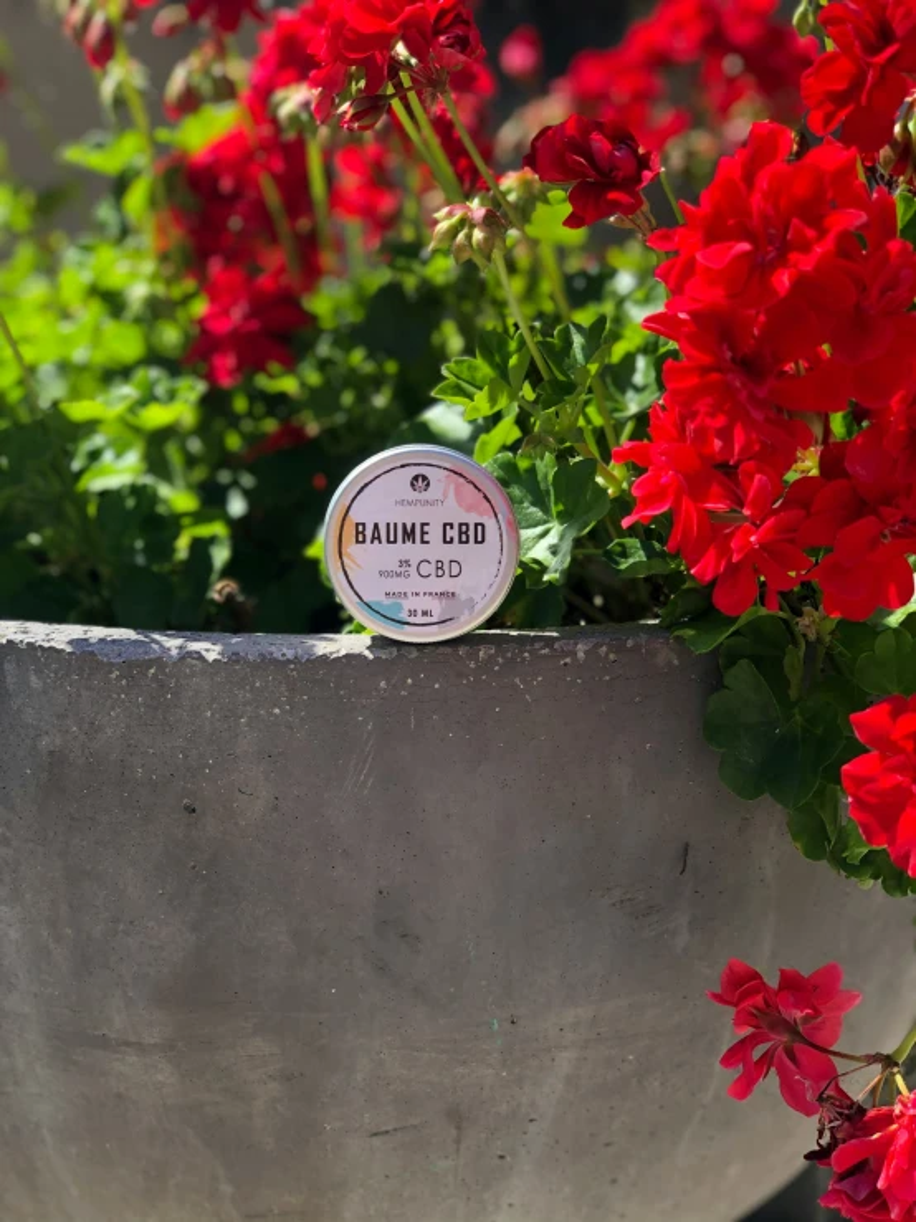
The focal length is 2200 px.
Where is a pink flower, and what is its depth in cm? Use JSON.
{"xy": [784, 1031], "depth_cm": 59.2}
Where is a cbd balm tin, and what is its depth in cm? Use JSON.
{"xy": [420, 543], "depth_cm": 60.6}
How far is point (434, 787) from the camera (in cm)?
59.5
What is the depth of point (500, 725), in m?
0.59
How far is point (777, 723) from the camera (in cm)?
60.4
